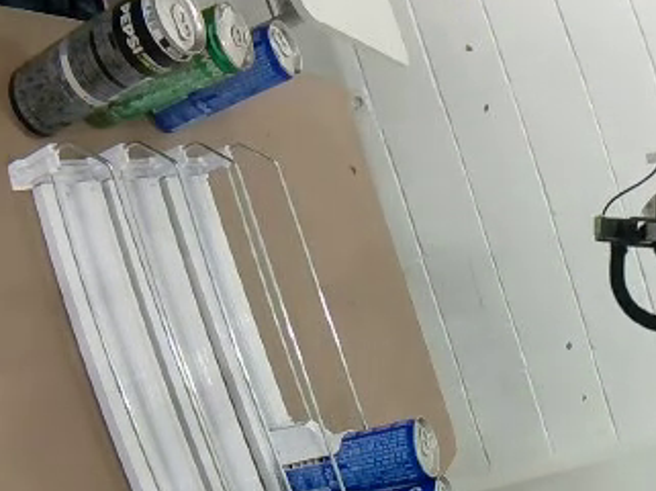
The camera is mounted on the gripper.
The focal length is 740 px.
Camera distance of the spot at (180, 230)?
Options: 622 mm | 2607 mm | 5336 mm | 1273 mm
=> 622 mm
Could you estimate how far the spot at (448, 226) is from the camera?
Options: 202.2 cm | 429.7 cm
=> 202.2 cm
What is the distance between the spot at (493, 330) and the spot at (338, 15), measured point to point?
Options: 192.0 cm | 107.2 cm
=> 107.2 cm
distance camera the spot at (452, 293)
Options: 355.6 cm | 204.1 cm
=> 204.1 cm
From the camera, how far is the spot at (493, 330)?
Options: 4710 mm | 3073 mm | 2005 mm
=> 2005 mm
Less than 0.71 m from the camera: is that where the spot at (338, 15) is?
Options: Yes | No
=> No
